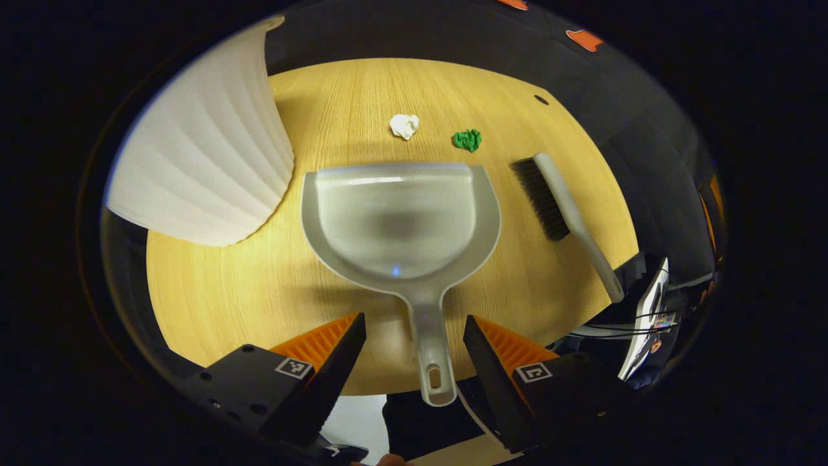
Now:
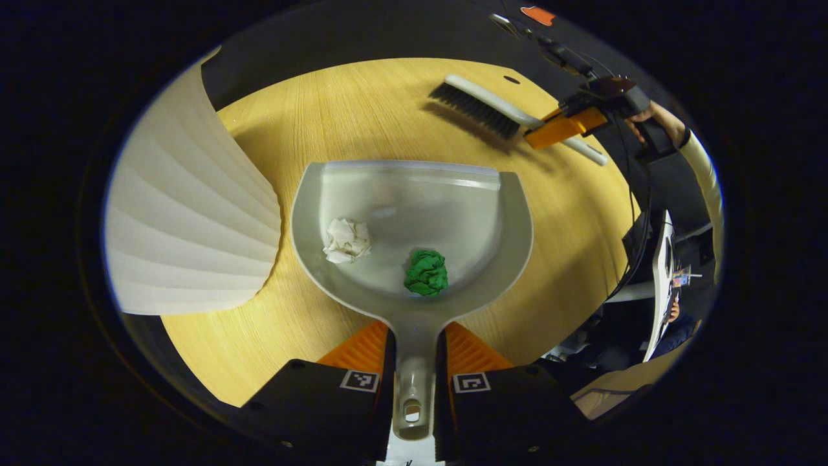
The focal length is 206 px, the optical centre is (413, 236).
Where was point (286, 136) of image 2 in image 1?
[316, 110]
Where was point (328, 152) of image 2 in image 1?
[349, 131]
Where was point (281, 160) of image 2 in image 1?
[306, 130]
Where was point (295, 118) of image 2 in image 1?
[330, 98]
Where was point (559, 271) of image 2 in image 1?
[529, 274]
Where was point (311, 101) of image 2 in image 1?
[347, 86]
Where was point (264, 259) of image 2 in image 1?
[272, 198]
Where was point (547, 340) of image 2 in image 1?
hidden
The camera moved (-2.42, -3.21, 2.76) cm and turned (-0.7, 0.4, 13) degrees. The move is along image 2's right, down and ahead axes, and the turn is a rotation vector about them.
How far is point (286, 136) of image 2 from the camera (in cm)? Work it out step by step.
In image 1: (316, 110)
Lens distortion: too large to triangulate
Depth by eye ≈ 19.0 cm
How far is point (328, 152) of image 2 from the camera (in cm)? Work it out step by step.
In image 1: (349, 131)
Lens distortion: too large to triangulate
Depth by eye ≈ 19.4 cm
